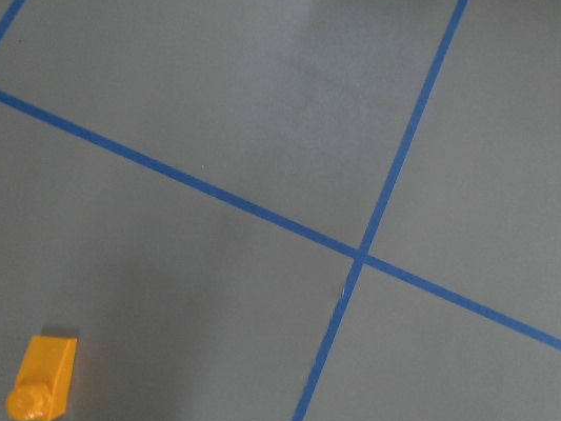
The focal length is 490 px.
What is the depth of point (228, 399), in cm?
43.6
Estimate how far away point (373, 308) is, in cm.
46.7
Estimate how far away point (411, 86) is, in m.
0.508
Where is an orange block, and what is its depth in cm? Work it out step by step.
Pixel: (37, 399)
Edge pixels: (33, 420), (47, 337)
Size in pixels = sqrt((47 - 33)^2 + (420 - 337)^2) = 84 px
Actual size: about 6.8 cm
Depth = focal length * actual size / size in pixels = 490 * 6.8 / 84 = 39.7 cm
